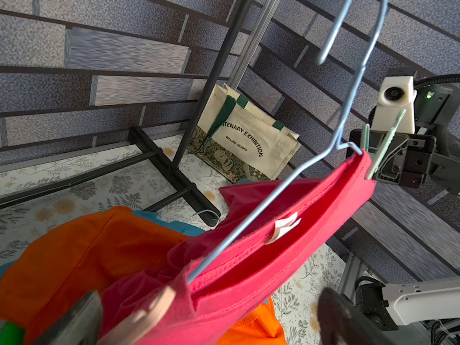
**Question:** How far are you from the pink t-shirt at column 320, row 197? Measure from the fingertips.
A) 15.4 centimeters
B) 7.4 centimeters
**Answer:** A

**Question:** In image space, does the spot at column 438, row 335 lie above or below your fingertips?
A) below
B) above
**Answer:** A

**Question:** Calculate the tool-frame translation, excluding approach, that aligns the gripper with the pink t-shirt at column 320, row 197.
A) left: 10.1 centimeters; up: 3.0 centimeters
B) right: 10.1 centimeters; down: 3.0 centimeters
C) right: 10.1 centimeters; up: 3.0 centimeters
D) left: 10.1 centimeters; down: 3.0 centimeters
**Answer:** B

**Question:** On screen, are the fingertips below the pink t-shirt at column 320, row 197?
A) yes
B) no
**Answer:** A

